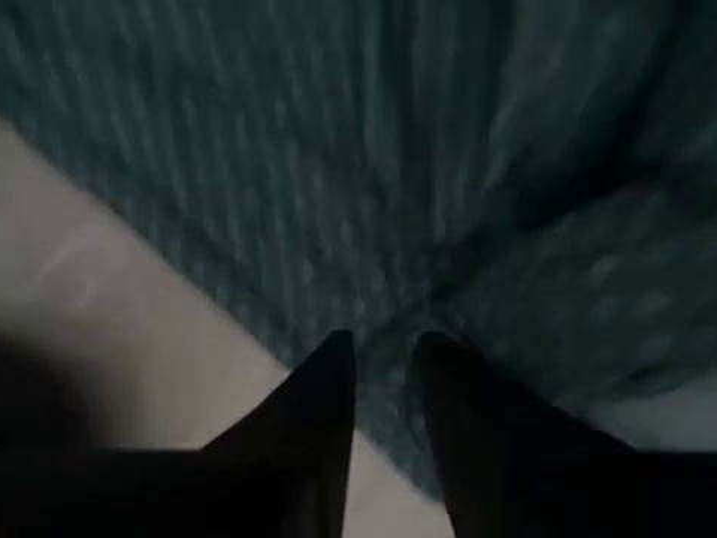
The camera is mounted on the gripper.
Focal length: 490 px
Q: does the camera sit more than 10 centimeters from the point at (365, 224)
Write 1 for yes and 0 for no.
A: 1
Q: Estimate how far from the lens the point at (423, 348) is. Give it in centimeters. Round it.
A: Around 10 centimeters.
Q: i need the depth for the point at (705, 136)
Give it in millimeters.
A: Around 154 millimeters.
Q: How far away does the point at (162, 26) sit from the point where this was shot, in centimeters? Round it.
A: Around 16 centimeters.
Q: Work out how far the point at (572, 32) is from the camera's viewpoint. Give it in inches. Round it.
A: Around 6 inches.
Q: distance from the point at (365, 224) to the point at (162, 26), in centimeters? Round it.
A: Around 9 centimeters.
